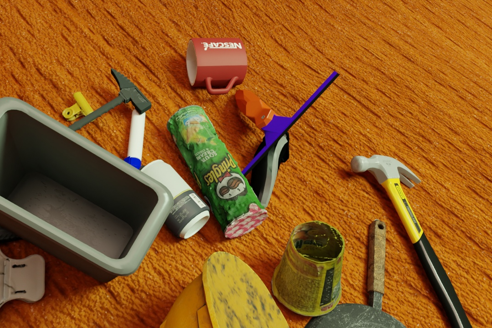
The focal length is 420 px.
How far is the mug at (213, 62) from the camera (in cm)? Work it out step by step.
Edge pixels: (186, 65), (247, 65)
Real span across the line of sight ≈ 11.5 cm
Span in pixels = 247 − 186 = 61 px
Depth = focal length × real span ÷ span in pixels = 420 × 11.5 ÷ 61 = 79.2 cm
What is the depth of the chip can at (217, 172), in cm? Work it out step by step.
Edge pixels: (184, 107), (250, 231)
Real span across the line of sight ≈ 22.2 cm
Span in pixels = √((250 − 184)² + (231 − 107)²) = 140 px
Depth = focal length × real span ÷ span in pixels = 420 × 22.2 ÷ 140 = 66.6 cm
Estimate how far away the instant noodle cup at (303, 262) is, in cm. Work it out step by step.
Edge pixels: (312, 221), (311, 316)
Real span across the line of sight ≈ 13.1 cm
Span in pixels = √((312 − 311)² + (316 − 221)²) = 95 px
Depth = focal length × real span ÷ span in pixels = 420 × 13.1 ÷ 95 = 57.9 cm
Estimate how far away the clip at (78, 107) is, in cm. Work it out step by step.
Edge pixels: (63, 116), (86, 100)
Real span across the line of sight ≈ 4.8 cm
Span in pixels = √((86 − 63)² + (116 − 100)²) = 28 px
Depth = focal length × real span ÷ span in pixels = 420 × 4.8 ÷ 28 = 72.0 cm
